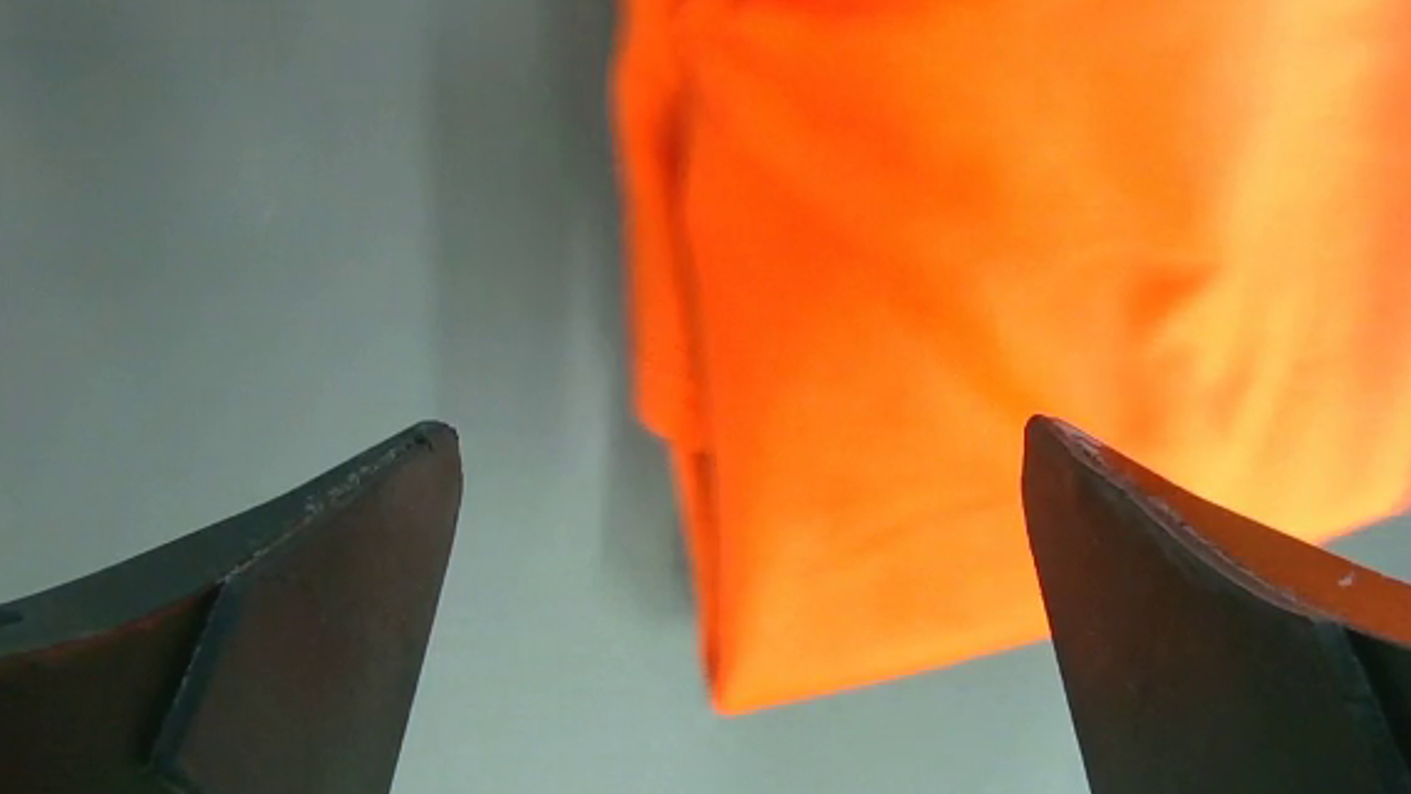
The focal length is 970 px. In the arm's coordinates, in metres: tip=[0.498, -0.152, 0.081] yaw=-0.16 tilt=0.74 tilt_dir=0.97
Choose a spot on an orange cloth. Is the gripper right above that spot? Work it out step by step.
Orange cloth: pixel (1060, 55)
Where the gripper would land: (648, 365)
Error right in the picture ≈ 0.073 m
Error up in the picture ≈ 0.060 m
Picture right, in the arm's axes = (cos(yaw), sin(yaw)) = (cos(-0.16), sin(-0.16)) = (0.987, -0.159)
Picture up, in the arm's axes = (-sin(yaw), cos(yaw)) = (0.159, 0.987)
Move = error right · picture right + error up · picture up = 0.073 · (0.987, -0.159) + 0.060 · (0.159, 0.987) = (0.082, 0.048) m
Goal = tip + move = (0.498, -0.152) + (0.082, 0.048) = (0.580, -0.104) m
Length of the move = √(0.082² + 0.048²) = 0.095 m
Lined up (within 0.02 m)? 0.095 ≥ 0.02, so no
